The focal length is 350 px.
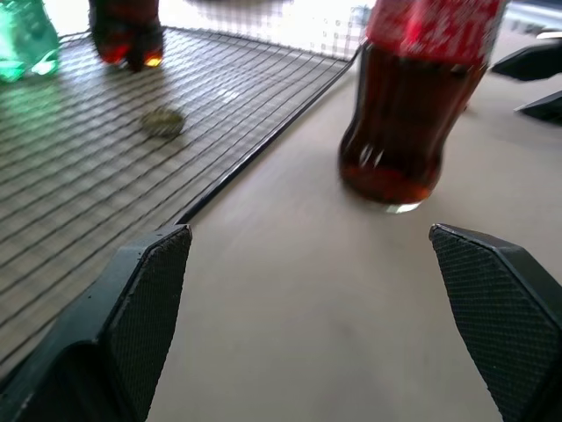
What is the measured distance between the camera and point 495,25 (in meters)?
0.140

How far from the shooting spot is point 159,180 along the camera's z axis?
176 mm

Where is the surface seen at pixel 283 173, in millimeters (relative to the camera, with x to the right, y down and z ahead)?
(0, -22, 194)

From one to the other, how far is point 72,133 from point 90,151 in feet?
0.087

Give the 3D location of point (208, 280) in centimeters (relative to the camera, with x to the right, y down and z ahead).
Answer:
(-2.9, 2.6, 13.4)

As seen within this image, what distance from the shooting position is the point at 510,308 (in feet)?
0.220

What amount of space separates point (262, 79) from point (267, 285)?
0.214m

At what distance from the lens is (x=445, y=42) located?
139mm

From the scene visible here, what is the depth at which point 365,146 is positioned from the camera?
0.185 m

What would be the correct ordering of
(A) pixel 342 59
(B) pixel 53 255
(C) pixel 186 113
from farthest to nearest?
(A) pixel 342 59, (C) pixel 186 113, (B) pixel 53 255

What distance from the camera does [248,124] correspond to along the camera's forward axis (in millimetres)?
230

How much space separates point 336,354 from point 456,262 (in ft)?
0.173

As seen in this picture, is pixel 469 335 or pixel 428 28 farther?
pixel 428 28

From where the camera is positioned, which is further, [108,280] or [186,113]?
[186,113]

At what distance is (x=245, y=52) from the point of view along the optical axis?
34.5 centimetres

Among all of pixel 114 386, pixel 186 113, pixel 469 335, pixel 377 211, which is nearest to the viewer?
pixel 114 386

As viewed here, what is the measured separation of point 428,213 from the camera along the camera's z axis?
180 mm

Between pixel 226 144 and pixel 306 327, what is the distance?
4.97 inches

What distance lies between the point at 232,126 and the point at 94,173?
8.9 cm

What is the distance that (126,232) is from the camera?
0.147 m

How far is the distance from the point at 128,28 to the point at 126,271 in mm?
282

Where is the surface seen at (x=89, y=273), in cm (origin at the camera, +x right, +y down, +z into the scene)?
(-7.3, 2.3, 12.7)

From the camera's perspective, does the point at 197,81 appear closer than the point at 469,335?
No
